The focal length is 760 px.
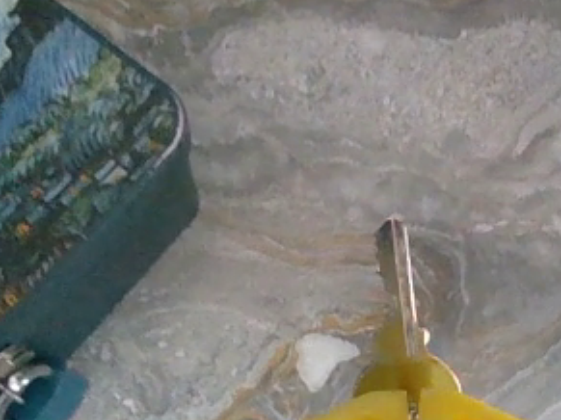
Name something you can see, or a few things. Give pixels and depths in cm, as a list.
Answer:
- key (396, 268): 27.3 cm

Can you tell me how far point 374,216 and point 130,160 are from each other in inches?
4.21

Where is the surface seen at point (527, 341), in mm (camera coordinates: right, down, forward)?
(90, 49, 271)

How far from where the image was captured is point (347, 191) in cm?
28.6

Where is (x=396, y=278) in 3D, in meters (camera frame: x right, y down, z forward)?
(0.042, 0.024, 0.270)

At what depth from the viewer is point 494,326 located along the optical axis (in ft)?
0.89

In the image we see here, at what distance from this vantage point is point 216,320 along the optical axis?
0.892 feet

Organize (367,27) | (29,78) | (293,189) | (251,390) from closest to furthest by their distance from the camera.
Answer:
(29,78) → (251,390) → (293,189) → (367,27)

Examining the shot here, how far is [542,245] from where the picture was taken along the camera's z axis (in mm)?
281

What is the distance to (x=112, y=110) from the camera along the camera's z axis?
8.38 inches

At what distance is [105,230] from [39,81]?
4.6 centimetres

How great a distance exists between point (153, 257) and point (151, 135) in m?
0.07

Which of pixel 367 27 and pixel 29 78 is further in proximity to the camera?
pixel 367 27

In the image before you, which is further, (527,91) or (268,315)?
(527,91)

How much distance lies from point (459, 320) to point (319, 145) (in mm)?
84

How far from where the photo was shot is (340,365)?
0.27 metres

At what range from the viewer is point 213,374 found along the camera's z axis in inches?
10.49

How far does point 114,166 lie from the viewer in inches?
8.20
